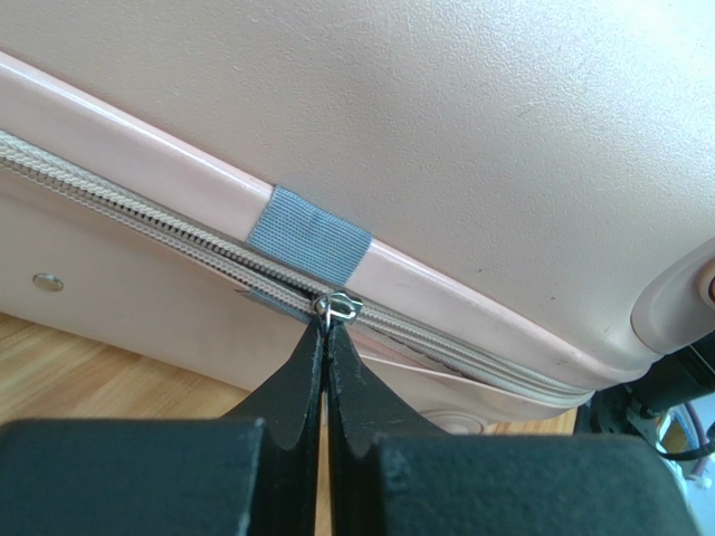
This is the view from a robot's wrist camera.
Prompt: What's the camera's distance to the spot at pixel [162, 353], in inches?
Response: 7.7 in

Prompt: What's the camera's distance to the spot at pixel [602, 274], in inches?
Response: 6.1 in

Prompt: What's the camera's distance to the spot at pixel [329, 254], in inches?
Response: 5.3 in

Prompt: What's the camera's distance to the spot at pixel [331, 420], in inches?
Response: 3.1 in

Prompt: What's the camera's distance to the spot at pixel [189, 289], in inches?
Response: 6.4 in

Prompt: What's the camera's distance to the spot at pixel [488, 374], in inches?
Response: 7.1 in

